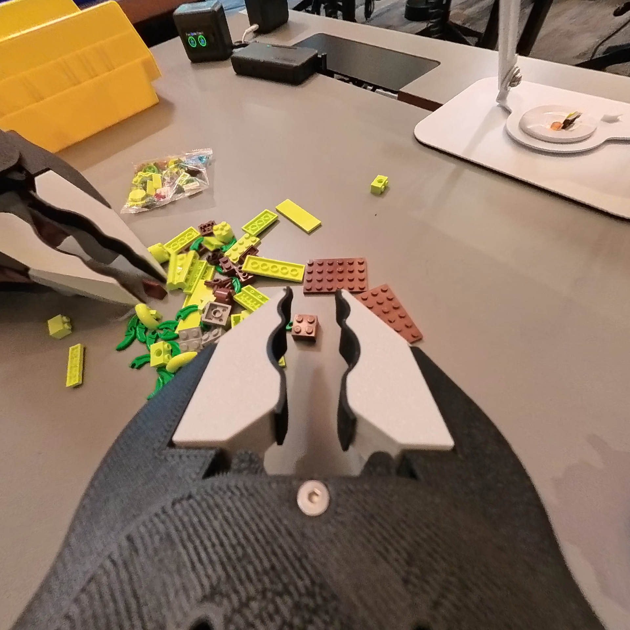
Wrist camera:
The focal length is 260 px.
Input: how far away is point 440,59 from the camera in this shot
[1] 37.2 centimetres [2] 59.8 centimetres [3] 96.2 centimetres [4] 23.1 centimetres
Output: 1
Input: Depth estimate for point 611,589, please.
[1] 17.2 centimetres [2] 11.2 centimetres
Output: 2
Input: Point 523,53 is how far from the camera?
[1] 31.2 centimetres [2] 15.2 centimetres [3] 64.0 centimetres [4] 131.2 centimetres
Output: 4
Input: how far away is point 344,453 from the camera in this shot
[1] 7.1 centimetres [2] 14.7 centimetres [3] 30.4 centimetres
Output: 2
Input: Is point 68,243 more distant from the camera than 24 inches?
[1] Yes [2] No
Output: 2
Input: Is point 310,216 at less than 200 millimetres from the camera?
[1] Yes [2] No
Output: 2
